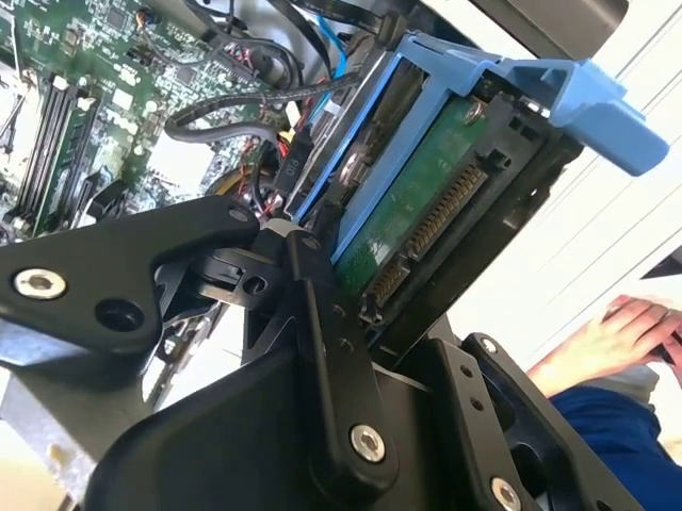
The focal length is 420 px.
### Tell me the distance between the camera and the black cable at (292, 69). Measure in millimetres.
323 mm or so.

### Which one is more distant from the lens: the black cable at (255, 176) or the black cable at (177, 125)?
That's the black cable at (255, 176).

